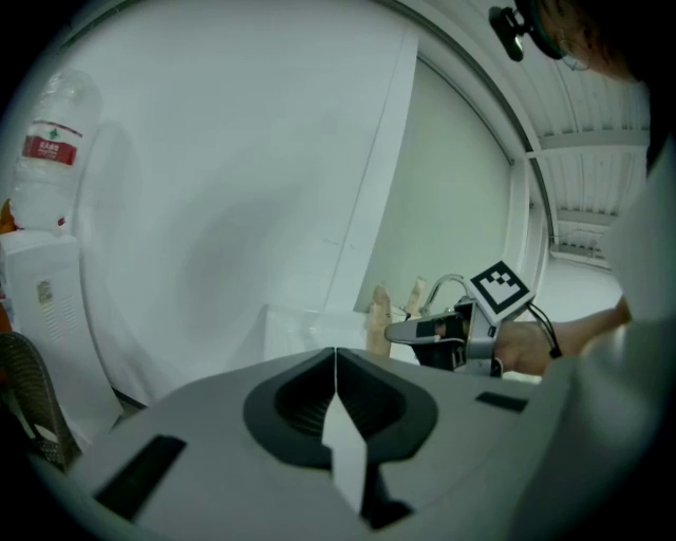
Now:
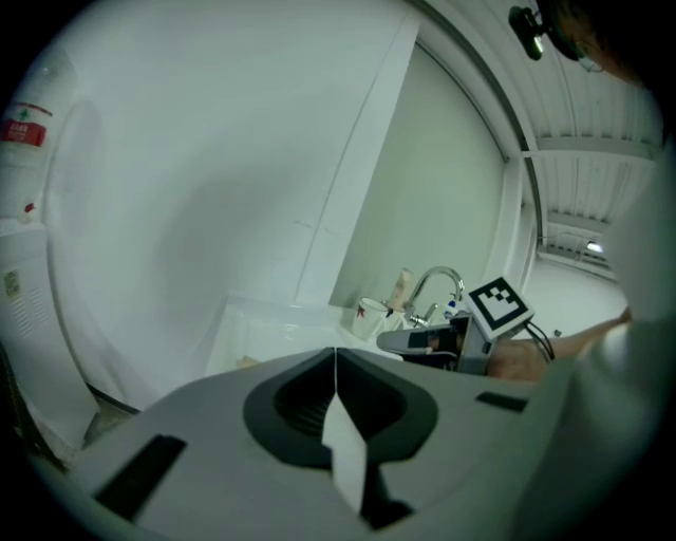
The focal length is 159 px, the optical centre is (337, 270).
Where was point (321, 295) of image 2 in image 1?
[347, 303]
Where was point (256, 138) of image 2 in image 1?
[287, 168]
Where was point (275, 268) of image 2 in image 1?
[307, 281]
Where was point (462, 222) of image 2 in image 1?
[471, 228]
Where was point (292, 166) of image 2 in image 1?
[319, 192]
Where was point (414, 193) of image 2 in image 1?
[425, 206]
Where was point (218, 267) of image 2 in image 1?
[257, 281]
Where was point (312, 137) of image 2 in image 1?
[335, 166]
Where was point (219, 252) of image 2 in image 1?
[259, 267]
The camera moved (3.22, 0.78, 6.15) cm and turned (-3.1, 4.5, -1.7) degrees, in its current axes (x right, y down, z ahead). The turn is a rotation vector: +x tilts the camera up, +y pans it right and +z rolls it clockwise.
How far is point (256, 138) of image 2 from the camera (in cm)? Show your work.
Same point in image 1: (287, 168)
Lens distortion: too large to triangulate
Depth ~ 26.8 cm
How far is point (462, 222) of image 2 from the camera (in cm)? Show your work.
Same point in image 1: (471, 228)
Lens distortion: too large to triangulate
Depth ~ 84.6 cm
